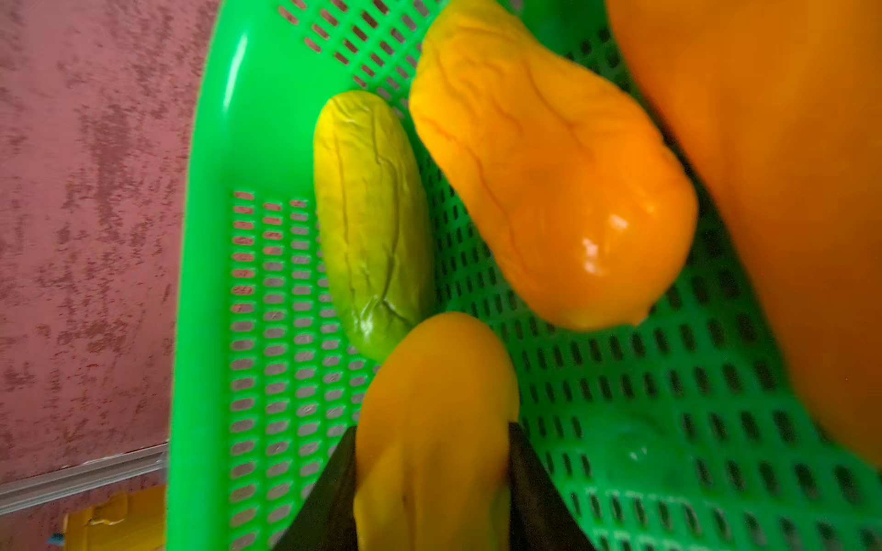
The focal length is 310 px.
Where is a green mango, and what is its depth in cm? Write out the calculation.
Location: (372, 224)
Opposite edges: (319, 232), (429, 219)
Span in the image = sqrt((429 - 319)^2 + (232 - 219)^2) = 111 px
True span: about 4.7 cm
Depth = focal length * true span / span in the image = 310 * 4.7 / 111 = 13.1 cm
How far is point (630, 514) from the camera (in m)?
0.099
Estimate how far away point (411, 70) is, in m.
0.148
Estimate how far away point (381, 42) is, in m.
0.138
